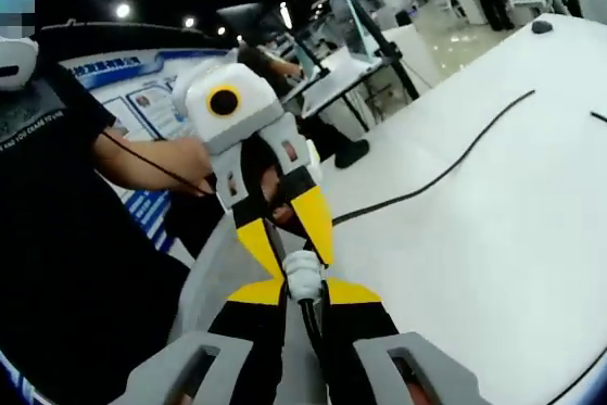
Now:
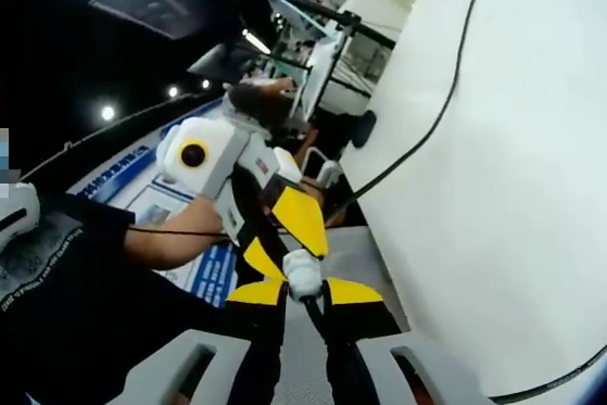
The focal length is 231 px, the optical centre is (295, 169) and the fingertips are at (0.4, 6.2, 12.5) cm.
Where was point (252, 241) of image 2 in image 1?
[251, 222]
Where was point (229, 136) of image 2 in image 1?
[267, 102]
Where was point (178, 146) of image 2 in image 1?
[213, 85]
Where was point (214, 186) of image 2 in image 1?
[223, 142]
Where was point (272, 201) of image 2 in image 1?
[294, 192]
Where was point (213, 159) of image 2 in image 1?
[239, 116]
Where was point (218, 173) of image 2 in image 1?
[235, 132]
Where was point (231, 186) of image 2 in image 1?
[241, 151]
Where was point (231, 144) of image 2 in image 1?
[264, 112]
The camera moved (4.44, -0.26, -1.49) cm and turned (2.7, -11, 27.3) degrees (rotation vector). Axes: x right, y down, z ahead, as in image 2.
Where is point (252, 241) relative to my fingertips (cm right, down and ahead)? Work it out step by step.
Match in image 1: (251, 222)
Lens distortion: small
Corrected for the turn = (251, 222) rotated by (-2.7, 11, -27.3) degrees = (326, 237)
Parallax in x = 326 - 252 = 74 px
Pixels from centre = 326 - 295 = 31 px
Depth = (focal length * move right - pixels from centre * move ahead) / parallax = (231 * 4.44 - 31 * (-1.49)) / 74 = (1025.64 - (-46.19)) / 74 = 1071.83 / 74 = 14.5 cm
Right of the camera ~ -2.9 cm
Down from the camera ~ 4.8 cm
From the fingertips = (right, down, depth) - fingertips = (-2.9, 4.8, 14.5) - (0.4, 6.2, 12.5) = (-3.3, -1.4, 2.0) cm
Would the fingertips close on that exact spot? no
